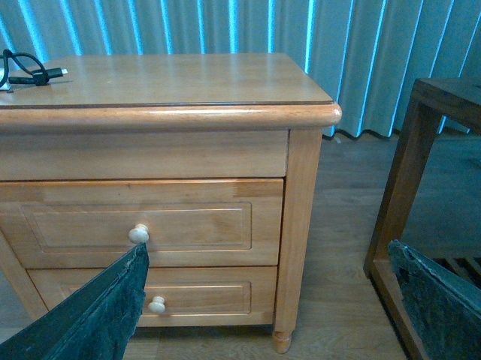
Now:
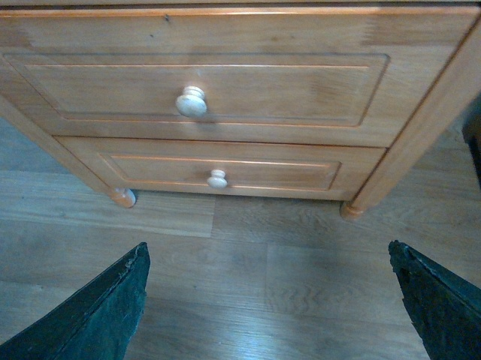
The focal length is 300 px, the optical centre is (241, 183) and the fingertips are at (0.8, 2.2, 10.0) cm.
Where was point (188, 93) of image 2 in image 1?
[137, 227]
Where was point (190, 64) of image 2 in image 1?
[140, 210]
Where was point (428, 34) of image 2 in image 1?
[265, 191]
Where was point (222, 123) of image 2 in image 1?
[160, 251]
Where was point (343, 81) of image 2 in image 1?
[231, 218]
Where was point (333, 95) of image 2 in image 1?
[228, 227]
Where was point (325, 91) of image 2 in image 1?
[222, 225]
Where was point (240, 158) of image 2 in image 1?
[175, 283]
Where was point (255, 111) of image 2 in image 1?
[181, 241]
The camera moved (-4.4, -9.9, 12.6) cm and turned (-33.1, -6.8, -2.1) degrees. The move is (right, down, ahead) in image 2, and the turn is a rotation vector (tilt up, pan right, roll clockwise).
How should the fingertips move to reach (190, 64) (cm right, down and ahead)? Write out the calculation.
In image 1: (140, 210)
Lens distortion: small
Without the rotation = (140, 210) rotated by (33.1, 6.8, 2.1) degrees = (171, 22)
Shift in y = 22 - 64 = -42 px
Pixels from centre = 22 - 183 = -161 px
Depth = (focal length * move down - pixels from centre * move ahead) / shift = (300 * (-9.9) - (-161) * 12.6) / (-42) = (-2970 - (-2028.6)) / (-42) = -941.4 / (-42) = 22.4 cm
Right of the camera = (x - centre x) * depth / focal length = (190 - 241) * 22.4 / 300 = -3.8 cm
Down from the camera = (y - centre y) * depth / focal length = (64 - 183) * 22.4 / 300 = -8.9 cm
Offset = (right, down, depth) - fingertips = (-3.8, -8.9, 22.4) - (0.8, 2.2, 10.0) = (-4.6, -11.1, 12.4) cm
Between the fingers? no
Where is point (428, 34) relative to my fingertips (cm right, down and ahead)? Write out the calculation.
In image 1: (265, 191)
Lens distortion: small
Without the rotation = (265, 191) rotated by (33.1, 6.8, 2.1) degrees = (313, -1)
Shift in x = 313 - 428 = -115 px
Pixels from centre = 313 - 241 = 72 px
Depth = (focal length * move right - pixels from centre * move ahead) / shift = (300 * (-4.4) - 72 * 12.6) / (-115) = (-1320 - 907.2) / (-115) = -2227.2 / (-115) = 19.4 cm
Right of the camera: about 12.3 cm
Down from the camera: about -9.8 cm
Offset = (right, down, depth) - fingertips = (12.3, -9.8, 19.4) - (0.8, 2.2, 10.0) = (11.5, -12.0, 9.4) cm
Between the fingers? no
